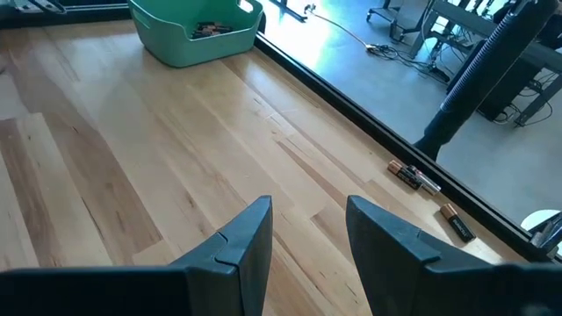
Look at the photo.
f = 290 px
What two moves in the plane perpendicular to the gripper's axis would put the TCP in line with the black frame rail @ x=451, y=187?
right by 20.8 cm / down by 11.3 cm
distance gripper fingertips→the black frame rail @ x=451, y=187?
33.9 cm
